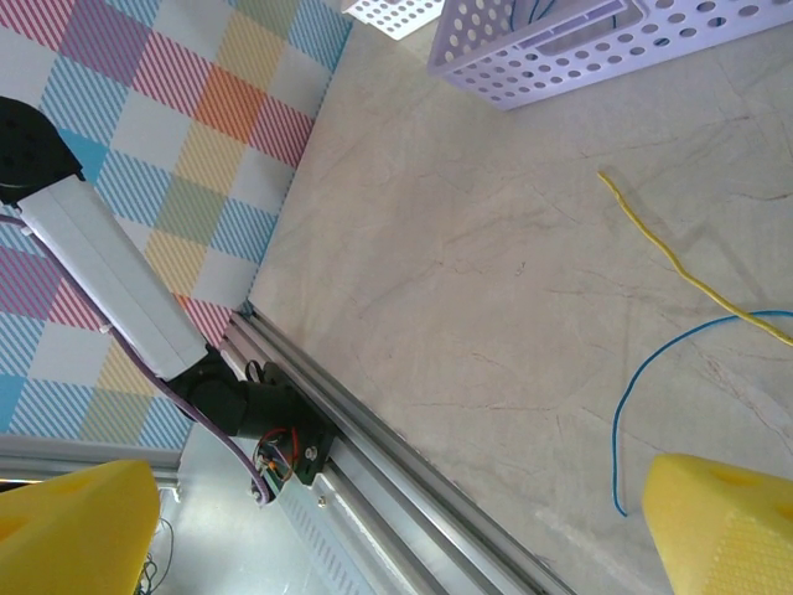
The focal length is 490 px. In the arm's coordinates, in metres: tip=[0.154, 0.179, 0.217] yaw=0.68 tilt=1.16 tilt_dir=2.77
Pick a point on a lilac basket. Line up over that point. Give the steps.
Lilac basket: pixel (587, 42)
Going straight down, the gripper lands at: (749, 514)
Gap right in the image ≈ 0.005 m (measured parallel to the ground, though from here the point appears left of the landing spot)
Gap up in the image ≈ 0.271 m
Image right, in the arm's axes = (cos(yaw), sin(yaw)) = (cos(0.68), sin(0.68)) = (0.778, 0.629)
Image up, in the arm's axes = (-sin(yaw), cos(yaw)) = (-0.629, 0.778)
Move = gap right × image right + gap up × image up = 0.005 × (0.778, 0.629) + 0.271 × (-0.629, 0.778) = (-0.167, 0.214) m
New position = tip + move = (0.154, 0.179) + (-0.167, 0.214) = (-0.013, 0.393) m
Length of the move = √((-0.167)² + 0.214²) = 0.271 m
Lined up before the move (within 0.02 m)? 0.271 ≥ 0.02, so no
